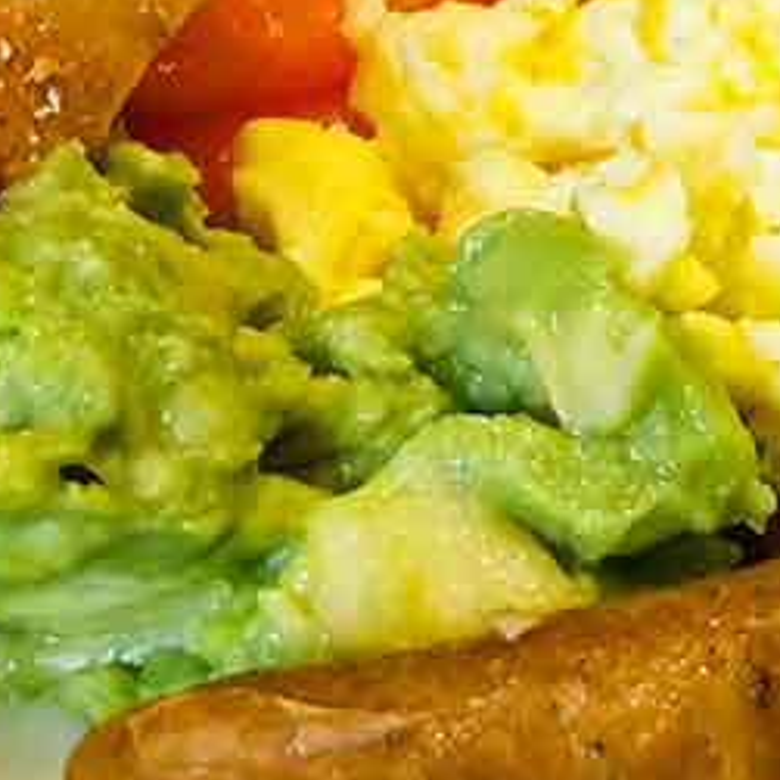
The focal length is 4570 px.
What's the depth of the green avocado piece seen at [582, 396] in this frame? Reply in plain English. The camera sees the green avocado piece seen at [582, 396] at a depth of 39.5 cm.
